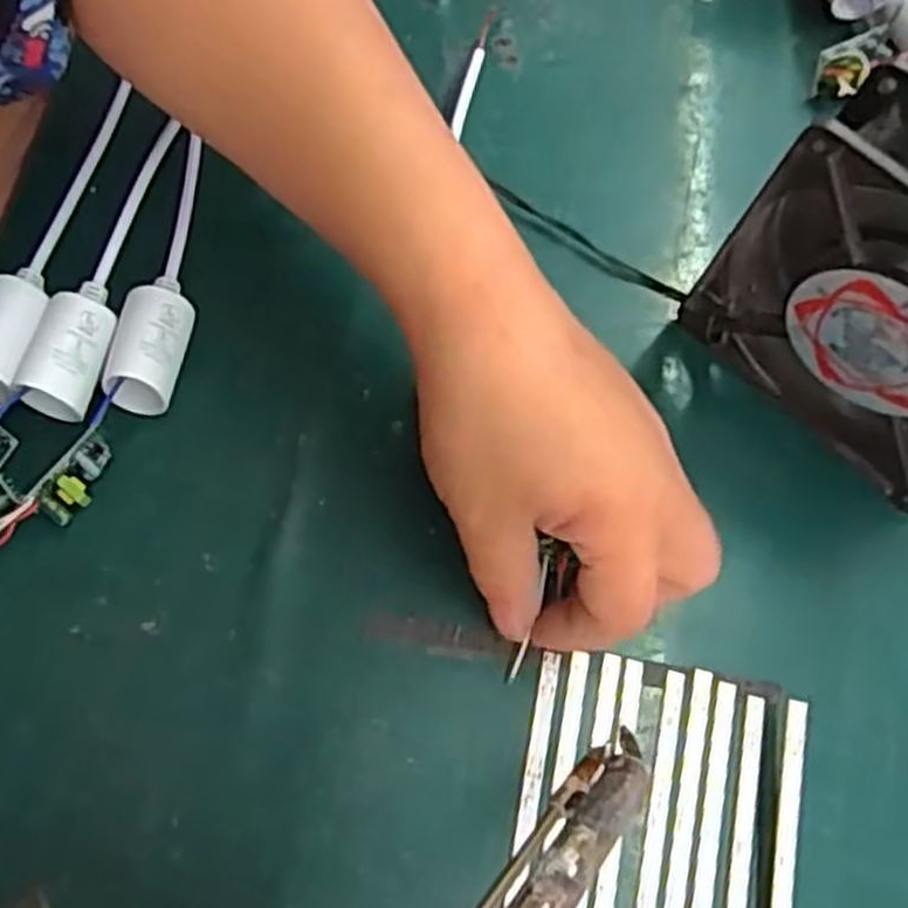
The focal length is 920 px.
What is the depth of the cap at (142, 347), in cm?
35.7
